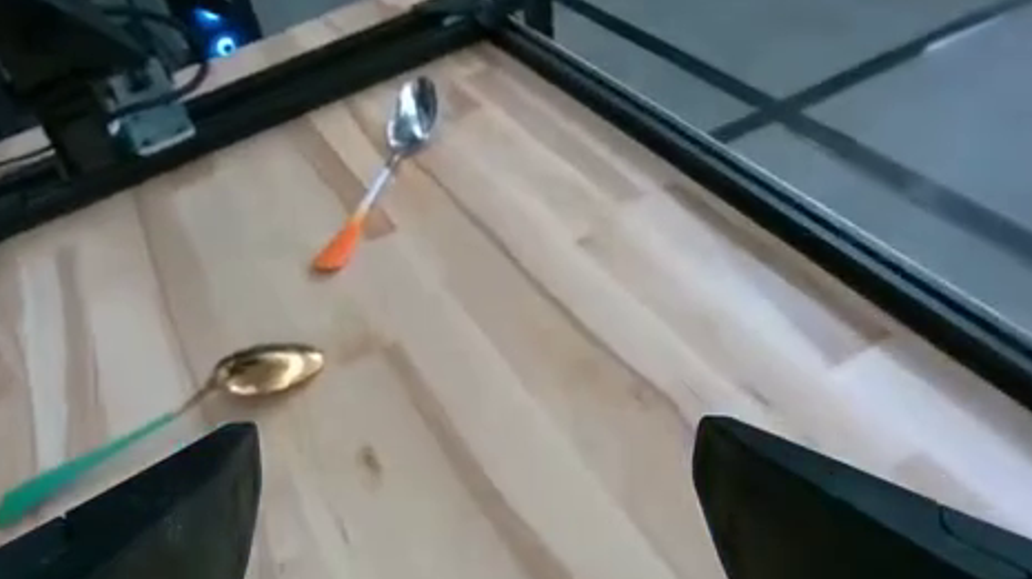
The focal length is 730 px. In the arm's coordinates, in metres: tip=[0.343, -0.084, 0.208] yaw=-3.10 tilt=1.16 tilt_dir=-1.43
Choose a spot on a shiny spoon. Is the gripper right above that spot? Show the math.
Shiny spoon: pixel (269, 367)
Where the gripper would land: below the picture
Error right in the picture ≈ -0.154 m
Error up in the picture ≈ 0.228 m
Picture right, in the arm's axes = (cos(yaw), sin(yaw)) = (cos(-3.10), sin(-3.10)) = (-0.999, -0.042)
Picture up, in the arm's axes = (-sin(yaw), cos(yaw)) = (0.042, -0.999)
Move = error right × picture right + error up × picture up = -0.154 × (-0.999, -0.042) + 0.228 × (0.042, -0.999) = (0.163, -0.221) m
Goal = tip + move = (0.343, -0.084) + (0.163, -0.221) = (0.506, -0.305) m
Distance to move = √(0.163² + (-0.221)²) = 0.275 m
Lined up (within 0.02 m)? 0.275 ≥ 0.02, so no
